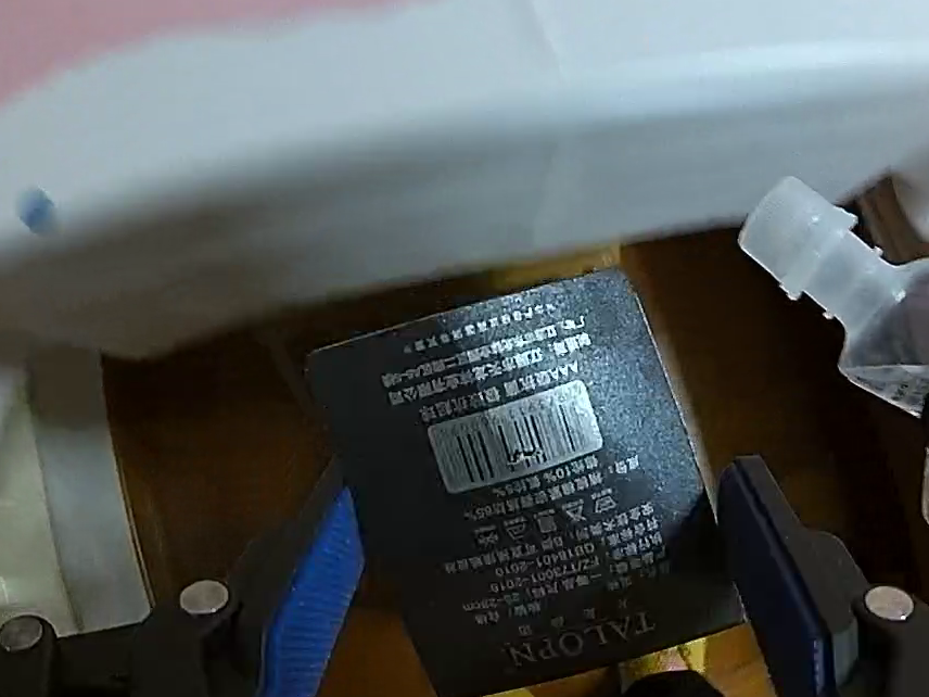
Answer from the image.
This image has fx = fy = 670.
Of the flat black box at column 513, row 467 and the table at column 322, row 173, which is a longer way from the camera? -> table
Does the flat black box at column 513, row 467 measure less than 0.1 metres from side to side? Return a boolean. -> True
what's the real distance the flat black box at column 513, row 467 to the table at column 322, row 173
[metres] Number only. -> 0.130
